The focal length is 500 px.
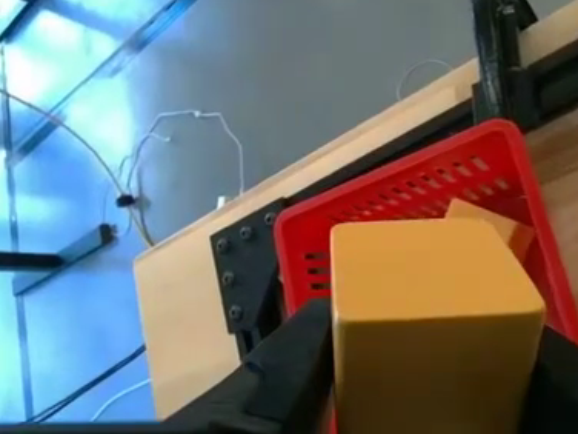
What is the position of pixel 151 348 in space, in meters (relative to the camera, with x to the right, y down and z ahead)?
(-0.095, 0.092, 0.362)

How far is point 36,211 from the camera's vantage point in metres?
2.31

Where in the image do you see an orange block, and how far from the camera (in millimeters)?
(431, 339), 70 millimeters

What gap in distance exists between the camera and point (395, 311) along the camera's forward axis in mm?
71

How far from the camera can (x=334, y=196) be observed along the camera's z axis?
211 mm

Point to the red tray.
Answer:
(541,247)

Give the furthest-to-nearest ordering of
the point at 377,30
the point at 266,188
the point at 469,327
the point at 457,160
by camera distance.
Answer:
the point at 377,30 > the point at 266,188 > the point at 457,160 > the point at 469,327

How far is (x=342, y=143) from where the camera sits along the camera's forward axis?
27.4 centimetres

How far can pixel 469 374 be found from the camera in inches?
2.78

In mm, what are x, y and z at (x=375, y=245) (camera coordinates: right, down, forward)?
(16, 5, 89)

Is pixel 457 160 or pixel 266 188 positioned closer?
pixel 457 160

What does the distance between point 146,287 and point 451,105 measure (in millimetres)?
250

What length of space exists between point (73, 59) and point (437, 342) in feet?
8.18

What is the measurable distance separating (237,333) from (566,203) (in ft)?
0.60

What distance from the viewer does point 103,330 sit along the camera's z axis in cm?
186.1

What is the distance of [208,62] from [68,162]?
2.807ft

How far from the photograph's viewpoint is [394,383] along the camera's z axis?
2.89 inches

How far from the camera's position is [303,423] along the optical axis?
0.07m

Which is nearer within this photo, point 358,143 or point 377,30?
point 358,143
